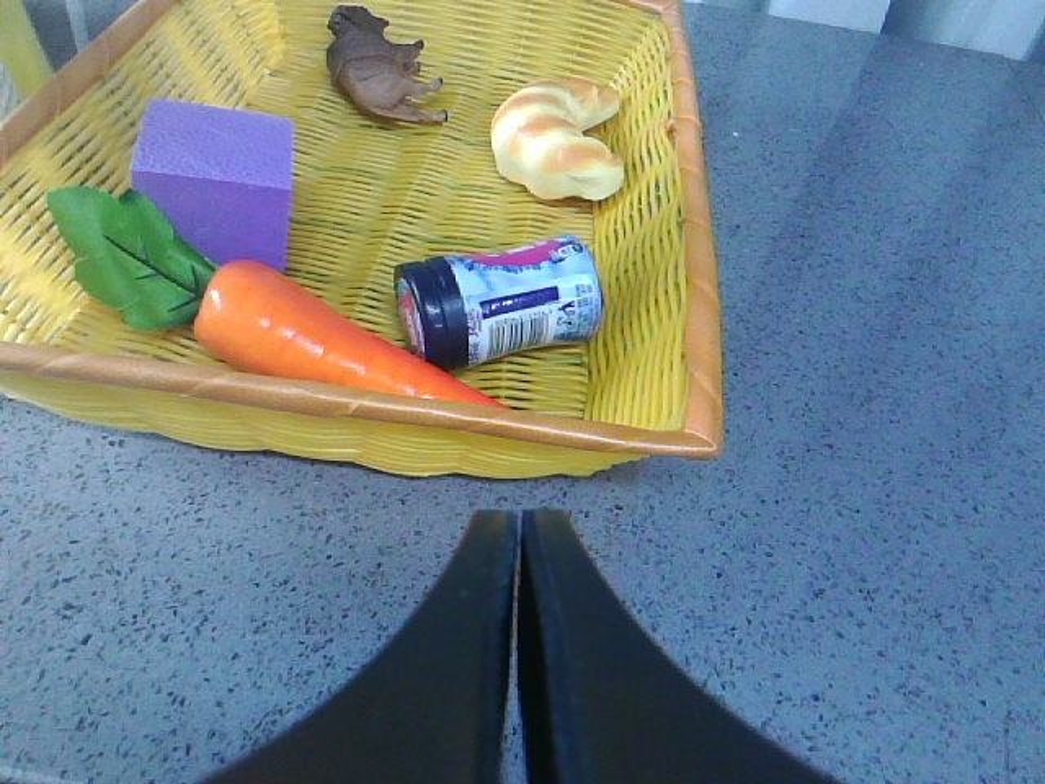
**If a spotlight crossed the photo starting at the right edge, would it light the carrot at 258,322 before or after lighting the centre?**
after

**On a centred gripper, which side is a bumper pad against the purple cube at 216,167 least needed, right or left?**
right

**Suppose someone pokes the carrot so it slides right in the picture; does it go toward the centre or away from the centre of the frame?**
toward the centre

